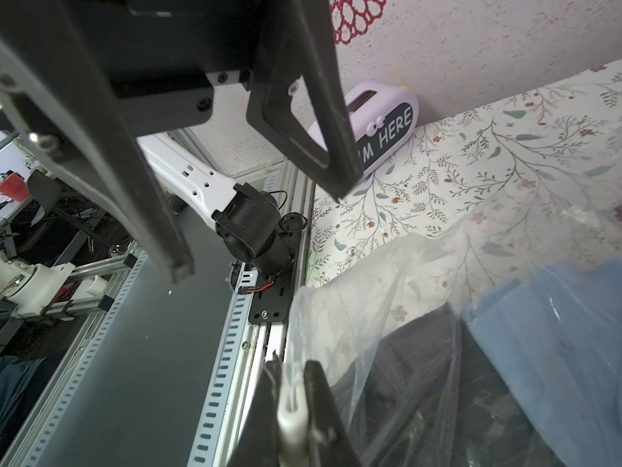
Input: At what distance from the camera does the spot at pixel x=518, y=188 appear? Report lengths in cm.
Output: It's about 37.1 centimetres away.
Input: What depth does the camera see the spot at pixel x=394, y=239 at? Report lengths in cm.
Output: 39.4 centimetres.
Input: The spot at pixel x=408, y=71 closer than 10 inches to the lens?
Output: no
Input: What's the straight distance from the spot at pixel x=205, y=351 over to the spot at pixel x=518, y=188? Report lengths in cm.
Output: That's roughly 51.0 centimetres.
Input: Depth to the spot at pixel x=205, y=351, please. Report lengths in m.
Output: The camera is 0.418 metres from the spot at pixel x=205, y=351.
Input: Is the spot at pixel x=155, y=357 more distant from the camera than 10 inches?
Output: yes
